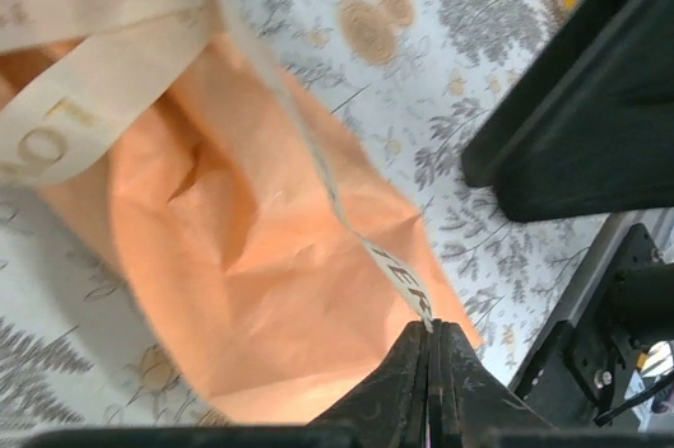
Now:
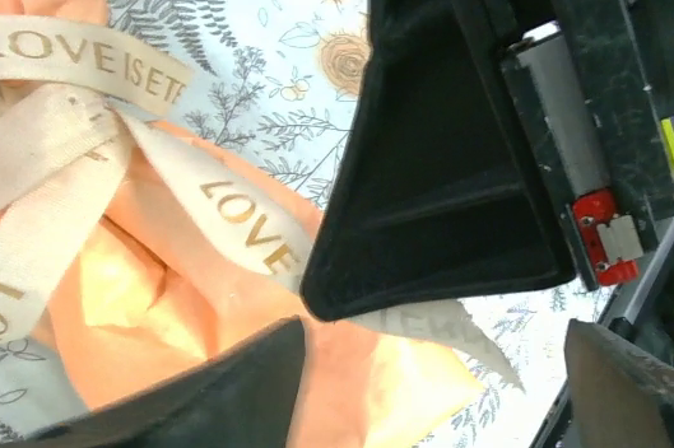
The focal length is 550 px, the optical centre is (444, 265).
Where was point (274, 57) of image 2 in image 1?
[300, 2]
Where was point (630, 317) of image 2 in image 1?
[572, 321]
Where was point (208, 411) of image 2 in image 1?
on the gripper
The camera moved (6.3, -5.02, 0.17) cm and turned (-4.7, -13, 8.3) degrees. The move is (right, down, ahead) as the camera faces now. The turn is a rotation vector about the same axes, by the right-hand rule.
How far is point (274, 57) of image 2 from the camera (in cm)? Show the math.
Match in image 1: (300, 2)
Lens distortion: small
With the camera's turn undone = (300, 2) rotated by (4.7, 13, -8.3) degrees = (385, -29)
Shift in x = 385 − 274 = 111 px
Pixels from centre = 385 − 444 = -59 px
Depth = (focal length × move right − pixels from centre × move ahead) ÷ shift = (550 × 6.3 − (-59) × 0.17) ÷ 111 = (3465 − (-10.03)) ÷ 111 = 3475.03 ÷ 111 = 31.3 cm
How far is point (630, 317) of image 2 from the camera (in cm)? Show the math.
Match in image 1: (572, 321)
Lens distortion: small
With the camera's turn undone = (572, 321) rotated by (4.7, 13, -8.3) degrees = (716, 248)
Shift in x = 716 − 630 = 86 px
Pixels from centre = 716 − 444 = 272 px
Depth = (focal length × move right − pixels from centre × move ahead) ÷ shift = (550 × 6.3 − 272 × 0.17) ÷ 86 = (3465 − 46.24) ÷ 86 = 3418.76 ÷ 86 = 39.8 cm
